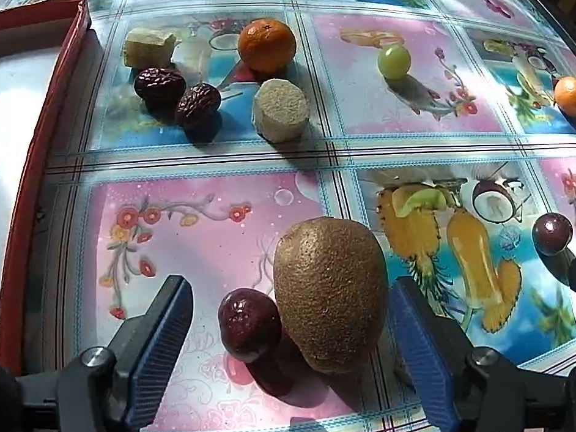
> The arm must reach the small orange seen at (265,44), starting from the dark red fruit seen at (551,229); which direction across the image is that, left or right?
left
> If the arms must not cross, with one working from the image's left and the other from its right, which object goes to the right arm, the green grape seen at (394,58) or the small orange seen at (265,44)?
the green grape
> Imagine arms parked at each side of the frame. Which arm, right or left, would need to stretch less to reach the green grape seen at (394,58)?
right
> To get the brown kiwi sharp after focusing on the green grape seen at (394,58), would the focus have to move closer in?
yes
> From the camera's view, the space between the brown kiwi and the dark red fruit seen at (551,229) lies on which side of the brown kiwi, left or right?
right
